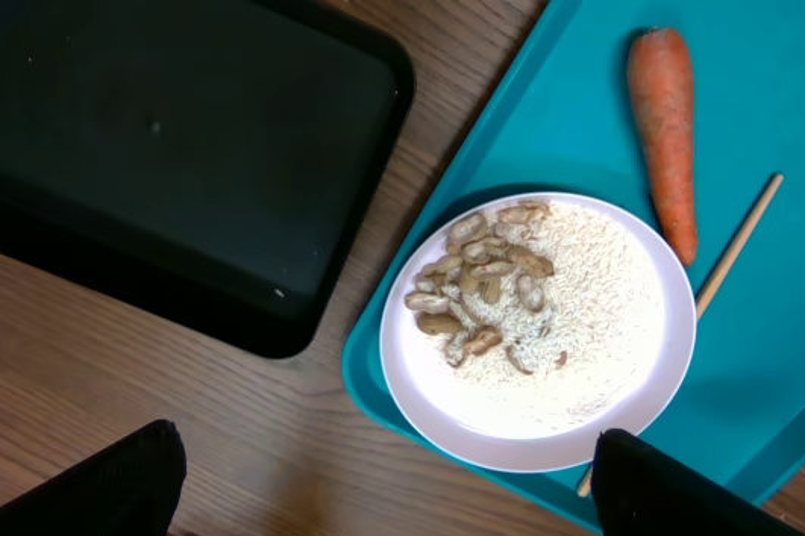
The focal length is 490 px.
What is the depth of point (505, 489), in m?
0.360
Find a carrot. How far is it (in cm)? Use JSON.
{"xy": [658, 65], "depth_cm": 23.7}
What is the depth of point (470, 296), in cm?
29.1
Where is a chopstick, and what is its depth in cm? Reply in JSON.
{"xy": [729, 256], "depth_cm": 28.9}
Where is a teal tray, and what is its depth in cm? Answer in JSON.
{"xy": [776, 386], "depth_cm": 31.9}
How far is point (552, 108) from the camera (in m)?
0.269
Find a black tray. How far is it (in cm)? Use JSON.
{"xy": [153, 152], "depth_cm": 28.7}
